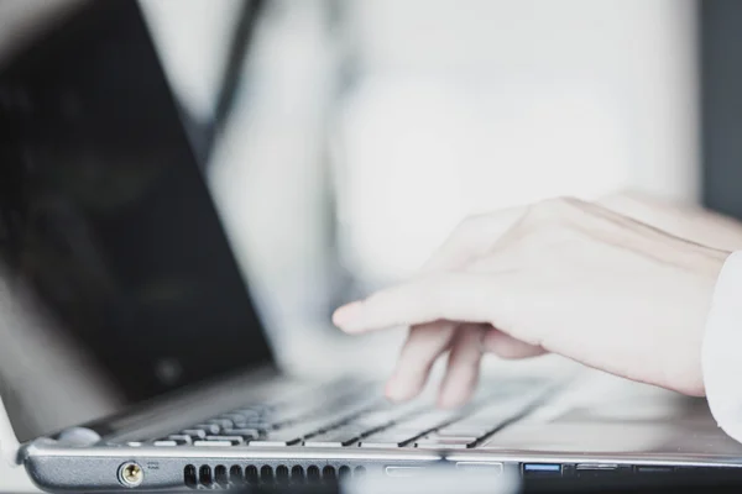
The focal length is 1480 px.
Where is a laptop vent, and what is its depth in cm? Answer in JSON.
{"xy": [264, 474], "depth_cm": 47.3}
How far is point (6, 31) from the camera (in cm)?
60.5
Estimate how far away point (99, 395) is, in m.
0.600
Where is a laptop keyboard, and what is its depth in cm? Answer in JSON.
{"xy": [362, 421], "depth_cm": 56.8}
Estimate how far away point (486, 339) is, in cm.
58.4
